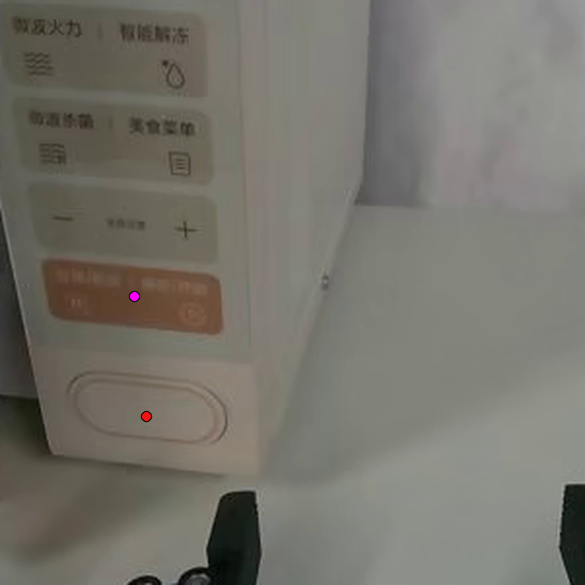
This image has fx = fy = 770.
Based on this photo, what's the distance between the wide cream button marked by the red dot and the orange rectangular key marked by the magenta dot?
I get 5.0 centimeters.
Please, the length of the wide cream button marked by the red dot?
I'd guess 5.5 centimeters.
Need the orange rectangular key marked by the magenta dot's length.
Approximately 5.8 centimeters.
